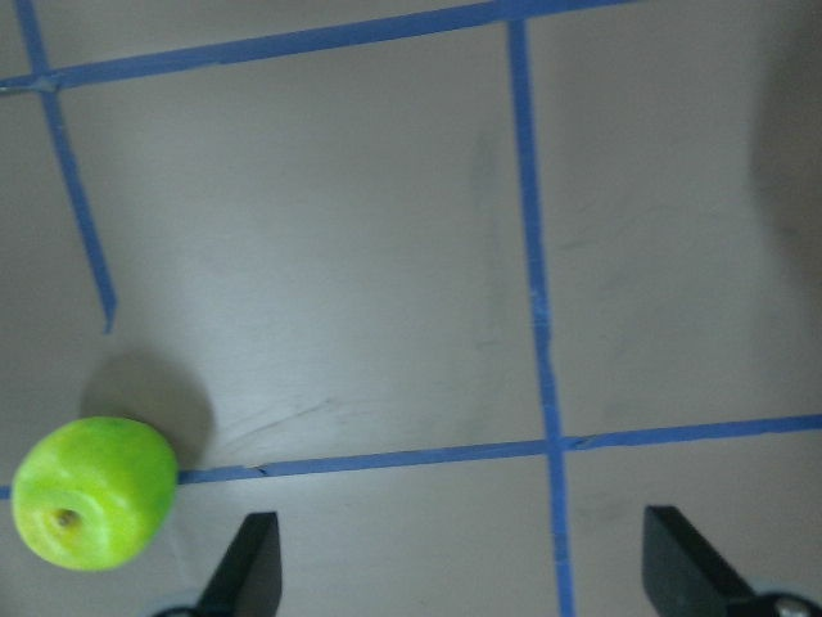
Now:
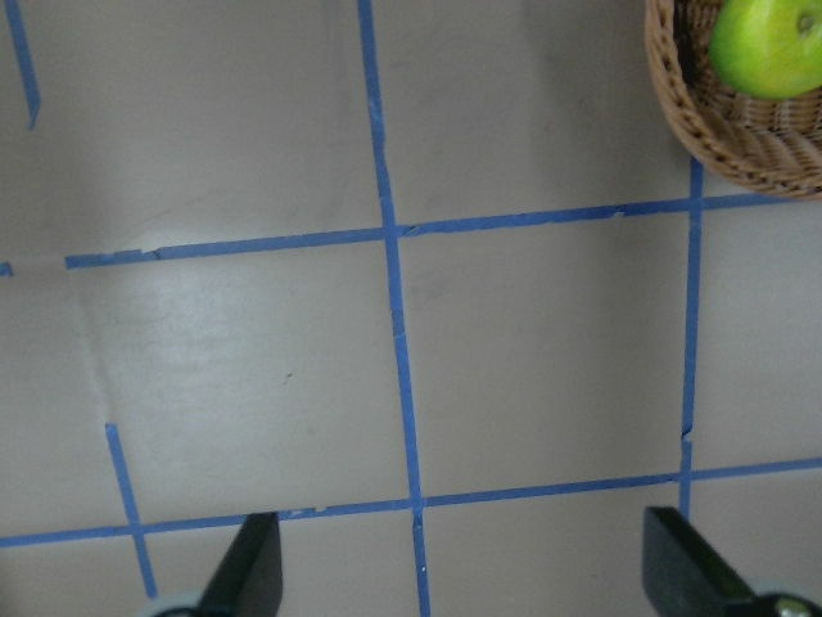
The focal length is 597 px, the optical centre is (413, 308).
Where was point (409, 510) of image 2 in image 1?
out of view
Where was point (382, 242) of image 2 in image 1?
[543, 456]
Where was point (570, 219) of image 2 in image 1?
[799, 428]
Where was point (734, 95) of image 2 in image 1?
out of view
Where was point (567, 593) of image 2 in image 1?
out of view
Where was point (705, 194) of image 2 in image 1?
out of view
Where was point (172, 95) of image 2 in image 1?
[280, 291]
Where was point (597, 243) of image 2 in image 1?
out of view
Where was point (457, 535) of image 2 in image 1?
out of view
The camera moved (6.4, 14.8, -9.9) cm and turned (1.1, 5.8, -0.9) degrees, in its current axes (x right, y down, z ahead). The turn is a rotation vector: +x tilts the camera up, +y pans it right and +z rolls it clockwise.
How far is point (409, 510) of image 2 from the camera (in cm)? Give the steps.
Same point in image 1: out of view, so can't triangulate
Depth by eye ≈ 52.5 cm
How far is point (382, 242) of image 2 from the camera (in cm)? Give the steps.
Same point in image 1: (543, 456)
Lens distortion: small
With the camera's turn undone = (543, 456) rotated by (-1.1, -5.8, 0.9) degrees = (479, 467)
Disparity in y = 467 − 242 = 225 px
Pixels from centre = 467 − 308 = 159 px
Depth = (focal length × move down − pixels from centre × move ahead) / disparity = (597 × 14.8 − 159 × (-9.9)) / 225 = (8835.6 − (-1574.1)) / 225 = 10409.7 / 225 = 46.3 cm
